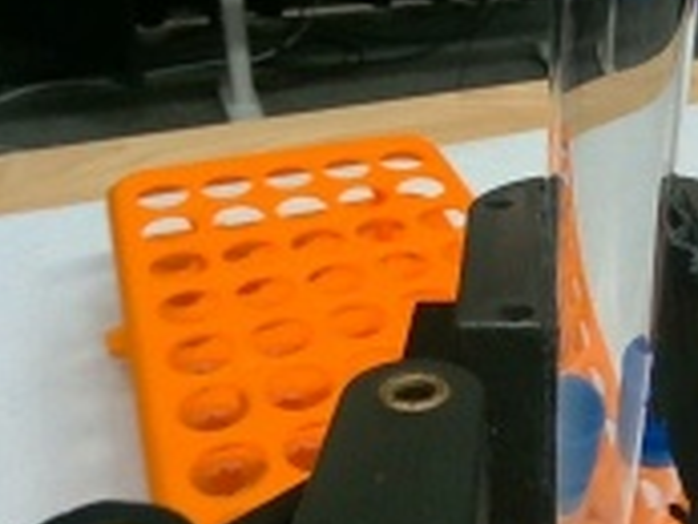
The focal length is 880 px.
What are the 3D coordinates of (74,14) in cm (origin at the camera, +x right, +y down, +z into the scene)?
(-48.9, -45.7, 171.3)

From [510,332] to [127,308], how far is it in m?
0.220

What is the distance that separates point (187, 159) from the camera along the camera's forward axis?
489mm

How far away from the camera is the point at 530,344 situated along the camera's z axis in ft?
0.252

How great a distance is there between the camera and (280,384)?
25.2 centimetres

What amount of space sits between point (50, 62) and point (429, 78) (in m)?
0.774

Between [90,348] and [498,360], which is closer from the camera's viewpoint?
[498,360]

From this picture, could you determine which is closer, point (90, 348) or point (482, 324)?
point (482, 324)

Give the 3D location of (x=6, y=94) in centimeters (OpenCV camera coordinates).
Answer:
(-69.1, -34.9, 196.8)

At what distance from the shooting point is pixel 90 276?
37.6 centimetres

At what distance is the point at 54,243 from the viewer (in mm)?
395

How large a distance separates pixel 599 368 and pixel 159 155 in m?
0.430

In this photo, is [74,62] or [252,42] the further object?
[252,42]

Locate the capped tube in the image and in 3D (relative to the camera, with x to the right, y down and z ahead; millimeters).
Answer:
(619,147), at (23, -10, 73)

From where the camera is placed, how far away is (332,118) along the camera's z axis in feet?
1.725

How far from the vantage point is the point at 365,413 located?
7.0 centimetres

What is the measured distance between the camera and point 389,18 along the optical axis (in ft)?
7.497
